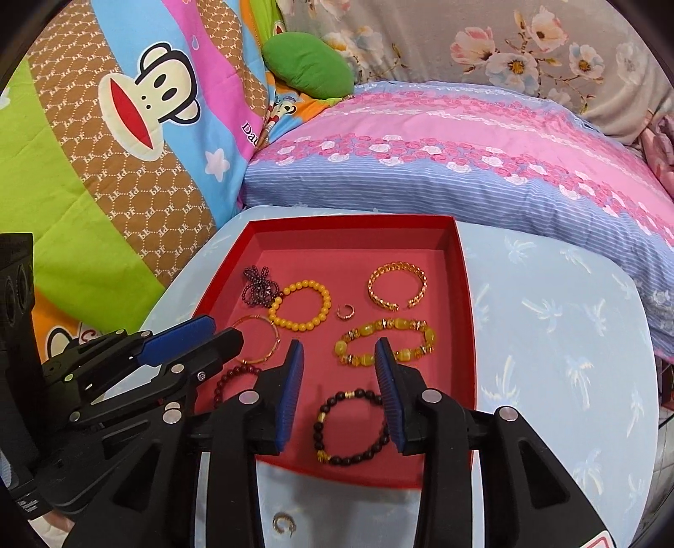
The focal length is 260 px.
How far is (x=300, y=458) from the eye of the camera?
169 millimetres

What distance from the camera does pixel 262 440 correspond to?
0.063 meters

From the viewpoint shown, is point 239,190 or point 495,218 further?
point 239,190

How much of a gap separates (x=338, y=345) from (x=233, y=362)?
107 mm

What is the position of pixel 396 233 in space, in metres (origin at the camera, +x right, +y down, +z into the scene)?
(0.063, -0.055, 0.276)

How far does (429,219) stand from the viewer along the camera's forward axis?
0.830 ft

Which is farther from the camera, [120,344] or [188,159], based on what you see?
[188,159]

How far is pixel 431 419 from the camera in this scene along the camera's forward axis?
0.068 meters

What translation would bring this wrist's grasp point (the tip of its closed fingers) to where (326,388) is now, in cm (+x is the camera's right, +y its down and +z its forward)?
(-1.1, 5.1, 7.8)

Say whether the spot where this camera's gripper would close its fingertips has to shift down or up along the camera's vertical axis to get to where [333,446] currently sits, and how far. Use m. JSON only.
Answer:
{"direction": "down", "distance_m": 0.087}

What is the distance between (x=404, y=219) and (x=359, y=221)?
0.048m

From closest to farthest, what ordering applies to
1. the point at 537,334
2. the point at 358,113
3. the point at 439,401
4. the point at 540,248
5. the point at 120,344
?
the point at 439,401 → the point at 120,344 → the point at 537,334 → the point at 540,248 → the point at 358,113

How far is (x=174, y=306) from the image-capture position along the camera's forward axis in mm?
306

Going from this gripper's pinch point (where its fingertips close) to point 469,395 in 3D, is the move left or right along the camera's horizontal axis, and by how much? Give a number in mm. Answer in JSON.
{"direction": "right", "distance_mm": 83}

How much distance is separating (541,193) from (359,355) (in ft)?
1.093

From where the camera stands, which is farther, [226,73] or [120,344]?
[226,73]

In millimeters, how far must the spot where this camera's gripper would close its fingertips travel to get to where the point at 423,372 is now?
104

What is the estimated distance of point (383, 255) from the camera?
29.0 centimetres

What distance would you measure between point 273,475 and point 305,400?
2.86 inches

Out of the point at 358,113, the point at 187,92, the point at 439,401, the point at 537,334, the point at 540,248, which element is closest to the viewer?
the point at 439,401

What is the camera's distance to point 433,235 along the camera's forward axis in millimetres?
267

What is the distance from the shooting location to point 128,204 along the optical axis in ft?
0.884

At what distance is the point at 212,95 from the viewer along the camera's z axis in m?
0.358

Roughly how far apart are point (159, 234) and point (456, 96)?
35.65 inches

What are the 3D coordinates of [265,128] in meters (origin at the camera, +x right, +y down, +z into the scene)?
(-0.167, -0.357, 0.508)

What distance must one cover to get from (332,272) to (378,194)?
16.6 centimetres

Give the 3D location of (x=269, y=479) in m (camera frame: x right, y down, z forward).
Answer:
(-0.055, 0.157, 0.161)
